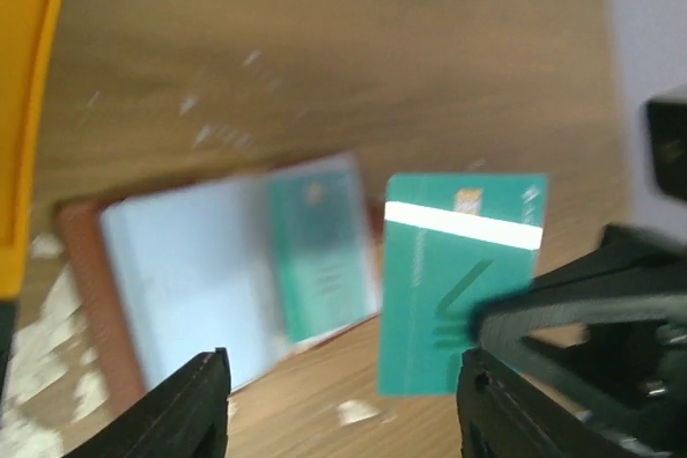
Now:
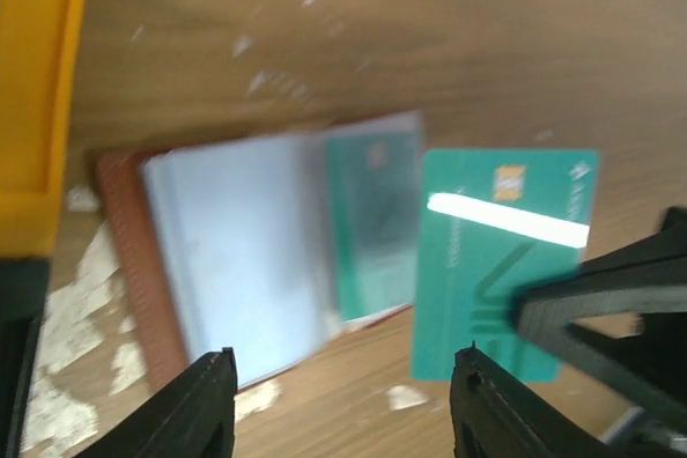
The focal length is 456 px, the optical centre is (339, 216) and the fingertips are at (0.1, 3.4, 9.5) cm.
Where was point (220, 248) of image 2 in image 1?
[174, 282]
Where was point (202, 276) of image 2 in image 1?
[157, 309]
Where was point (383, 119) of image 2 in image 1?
[321, 161]
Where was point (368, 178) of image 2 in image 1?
[308, 214]
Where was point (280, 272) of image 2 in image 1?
[230, 301]
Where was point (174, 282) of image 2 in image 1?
[131, 316]
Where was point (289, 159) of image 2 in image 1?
[236, 200]
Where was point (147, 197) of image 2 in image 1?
[105, 241]
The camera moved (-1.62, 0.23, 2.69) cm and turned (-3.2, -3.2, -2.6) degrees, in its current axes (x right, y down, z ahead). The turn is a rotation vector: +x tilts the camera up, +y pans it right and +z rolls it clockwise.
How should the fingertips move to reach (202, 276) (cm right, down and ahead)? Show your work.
In image 1: (157, 309)
Lens distortion: small
With the camera's turn undone = (157, 309) rotated by (3.2, 3.2, 2.6) degrees = (184, 274)
Disparity in x = 184 - 202 = -18 px
Pixels from centre = 184 - 339 = -155 px
Depth = (focal length · move right - pixels from centre · move ahead) / disparity = (456 · (-1.62) - (-155) · 2.69) / (-18) = (-738.72 - (-416.95)) / (-18) = -321.77 / (-18) = 17.9 cm
Right of the camera = (x - centre x) · depth / focal length = (202 - 339) · 17.9 / 456 = -5.4 cm
Down from the camera = (y - centre y) · depth / focal length = (276 - 216) · 17.9 / 456 = 2.4 cm
From the fingertips = (right, down, depth) - fingertips = (-5.4, 2.4, 17.9) - (0.1, 3.4, 9.5) = (-5.5, -1.0, 8.4) cm
Between the fingers? no
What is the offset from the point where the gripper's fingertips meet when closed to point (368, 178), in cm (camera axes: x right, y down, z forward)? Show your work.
In image 1: (308, 214)
Lens distortion: small
With the camera's turn undone = (308, 214) rotated by (3.2, 3.2, 2.6) degrees = (334, 188)
Disparity in x = 334 - 368 = -34 px
Pixels from centre = 334 - 339 = -5 px
Depth = (focal length · move right - pixels from centre · move ahead) / disparity = (456 · (-1.62) - (-5) · 2.69) / (-34) = (-738.72 - (-13.45)) / (-34) = -725.27 / (-34) = 21.3 cm
Right of the camera = (x - centre x) · depth / focal length = (368 - 339) · 21.3 / 456 = 1.4 cm
Down from the camera = (y - centre y) · depth / focal length = (178 - 216) · 21.3 / 456 = -1.8 cm
From the fingertips = (right, down, depth) - fingertips = (1.4, -1.8, 21.3) - (0.1, 3.4, 9.5) = (1.3, -5.2, 11.8) cm
Between the fingers? no
